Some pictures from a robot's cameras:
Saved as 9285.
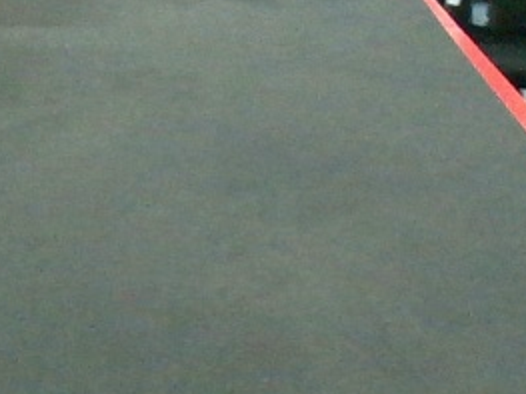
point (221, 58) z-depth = 1092 millimeters
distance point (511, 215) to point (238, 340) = 301 millimeters
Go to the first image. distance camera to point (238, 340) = 498 millimeters
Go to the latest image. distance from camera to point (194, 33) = 1211 millimeters
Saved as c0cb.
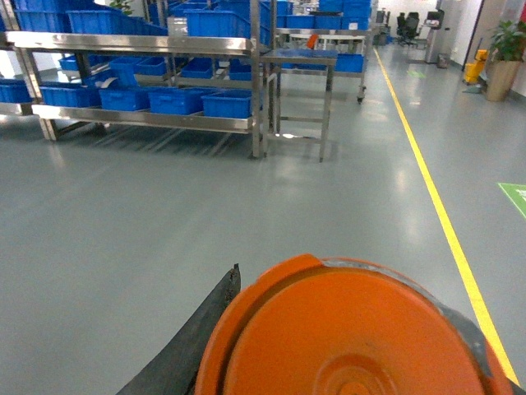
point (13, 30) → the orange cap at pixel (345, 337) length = 3460 millimeters
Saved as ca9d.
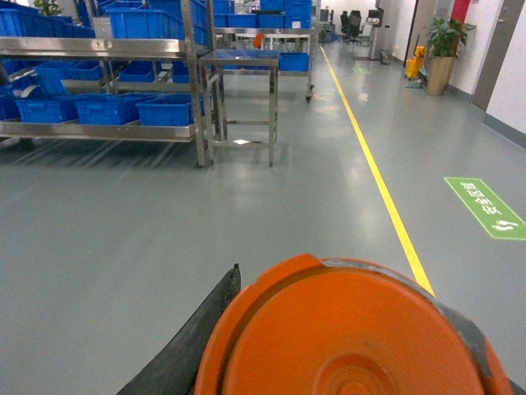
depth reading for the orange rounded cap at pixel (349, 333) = 73 millimeters
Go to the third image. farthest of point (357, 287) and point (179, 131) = Point (179, 131)
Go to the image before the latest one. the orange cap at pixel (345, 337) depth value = 75 millimeters
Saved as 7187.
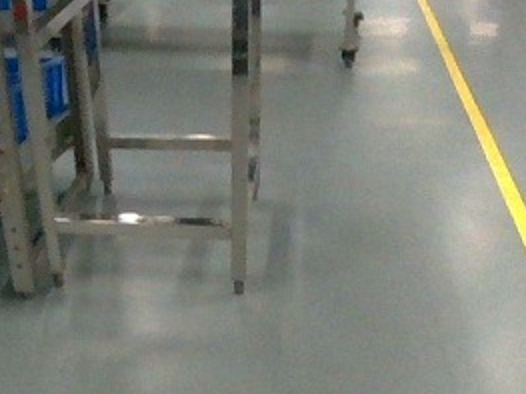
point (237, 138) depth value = 1869 millimeters
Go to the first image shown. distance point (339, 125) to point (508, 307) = 376 millimeters
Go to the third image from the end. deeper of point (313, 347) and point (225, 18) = Point (225, 18)
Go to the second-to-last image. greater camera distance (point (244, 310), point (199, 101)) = Point (199, 101)
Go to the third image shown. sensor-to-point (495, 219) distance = 2003 millimeters
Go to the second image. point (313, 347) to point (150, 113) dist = 2794 millimeters
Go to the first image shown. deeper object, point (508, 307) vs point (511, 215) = Point (511, 215)
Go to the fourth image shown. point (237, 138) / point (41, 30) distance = 509 millimeters
